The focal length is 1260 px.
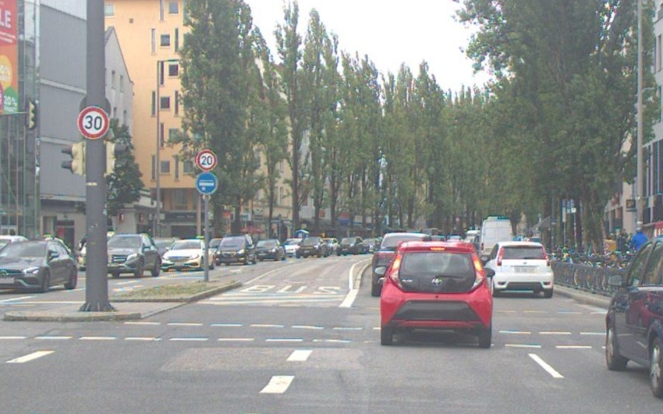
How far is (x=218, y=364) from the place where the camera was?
15.0m

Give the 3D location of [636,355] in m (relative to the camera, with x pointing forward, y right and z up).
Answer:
(14.11, 3.46, -1.62)

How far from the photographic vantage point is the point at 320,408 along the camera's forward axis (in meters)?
11.3

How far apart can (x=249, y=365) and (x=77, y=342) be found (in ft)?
14.1

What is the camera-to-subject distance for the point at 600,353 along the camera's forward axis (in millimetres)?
16826

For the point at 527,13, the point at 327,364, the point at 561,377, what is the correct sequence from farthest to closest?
the point at 527,13 → the point at 327,364 → the point at 561,377

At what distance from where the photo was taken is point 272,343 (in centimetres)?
1738

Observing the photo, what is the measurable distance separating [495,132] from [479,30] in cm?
516

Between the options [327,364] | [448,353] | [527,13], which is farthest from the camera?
[527,13]

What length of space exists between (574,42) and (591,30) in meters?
2.10

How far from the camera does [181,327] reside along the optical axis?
816 inches

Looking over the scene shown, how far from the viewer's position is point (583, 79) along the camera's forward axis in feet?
199

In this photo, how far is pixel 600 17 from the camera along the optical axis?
60.7 metres

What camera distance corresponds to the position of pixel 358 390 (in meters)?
12.5

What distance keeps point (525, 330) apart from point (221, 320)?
5.44m

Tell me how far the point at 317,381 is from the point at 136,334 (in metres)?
6.81

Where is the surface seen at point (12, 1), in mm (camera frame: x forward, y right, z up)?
(77692, -19095, 11769)

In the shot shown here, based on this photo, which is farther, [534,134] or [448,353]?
[534,134]

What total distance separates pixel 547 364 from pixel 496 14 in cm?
5393

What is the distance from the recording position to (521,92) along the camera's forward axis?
66.6 meters

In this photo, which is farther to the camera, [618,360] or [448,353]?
[448,353]

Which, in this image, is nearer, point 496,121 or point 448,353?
point 448,353

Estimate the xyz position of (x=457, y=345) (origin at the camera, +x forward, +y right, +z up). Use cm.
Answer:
(1762, 177, -186)
